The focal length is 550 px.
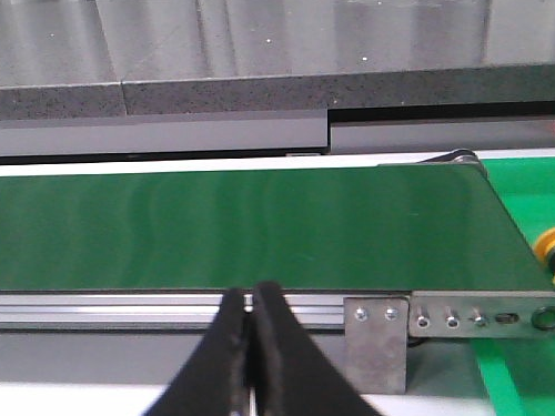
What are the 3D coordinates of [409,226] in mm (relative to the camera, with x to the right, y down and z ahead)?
(82, 12, 350)

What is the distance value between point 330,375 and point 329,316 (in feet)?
0.75

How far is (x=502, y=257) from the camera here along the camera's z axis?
318mm

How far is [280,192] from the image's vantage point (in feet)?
1.30

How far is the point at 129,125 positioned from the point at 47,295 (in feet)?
1.10

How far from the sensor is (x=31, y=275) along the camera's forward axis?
1.061 ft

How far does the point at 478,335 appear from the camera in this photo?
0.30 meters

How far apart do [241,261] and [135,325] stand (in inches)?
2.84

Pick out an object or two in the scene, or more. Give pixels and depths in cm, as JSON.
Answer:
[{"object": "green mat", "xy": [544, 368], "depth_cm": 33.6}]

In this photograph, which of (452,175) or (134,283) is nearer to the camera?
(134,283)

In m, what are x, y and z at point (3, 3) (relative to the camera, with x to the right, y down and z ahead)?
(-0.624, -0.466, 1.202)

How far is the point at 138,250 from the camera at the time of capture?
0.34 metres

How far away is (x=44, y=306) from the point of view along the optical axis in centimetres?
31.3

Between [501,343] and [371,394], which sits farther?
[501,343]

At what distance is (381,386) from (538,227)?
227 mm

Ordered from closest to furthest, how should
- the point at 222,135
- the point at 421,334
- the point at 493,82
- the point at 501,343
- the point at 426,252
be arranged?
the point at 421,334, the point at 426,252, the point at 501,343, the point at 493,82, the point at 222,135

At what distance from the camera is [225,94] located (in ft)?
1.89

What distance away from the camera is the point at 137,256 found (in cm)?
33.5
